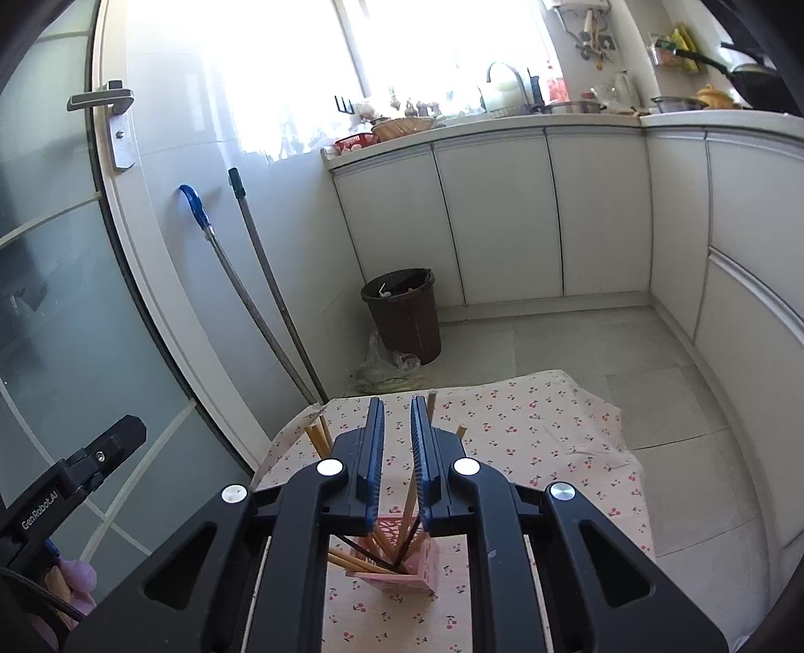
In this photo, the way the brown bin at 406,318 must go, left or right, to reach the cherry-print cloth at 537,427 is right.
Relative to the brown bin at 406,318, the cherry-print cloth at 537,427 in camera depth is closer.
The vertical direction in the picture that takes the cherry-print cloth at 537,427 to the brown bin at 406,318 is up.
